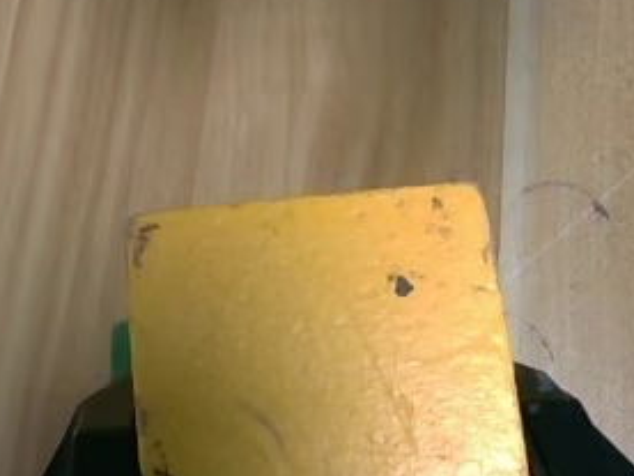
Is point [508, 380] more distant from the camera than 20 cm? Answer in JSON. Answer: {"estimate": false}
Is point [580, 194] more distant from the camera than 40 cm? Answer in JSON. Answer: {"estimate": false}
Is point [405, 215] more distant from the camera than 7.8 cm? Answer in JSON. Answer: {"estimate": true}
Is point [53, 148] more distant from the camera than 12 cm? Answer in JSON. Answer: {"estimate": true}
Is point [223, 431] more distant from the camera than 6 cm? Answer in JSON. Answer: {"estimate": true}
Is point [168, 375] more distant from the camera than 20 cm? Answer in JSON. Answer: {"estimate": false}
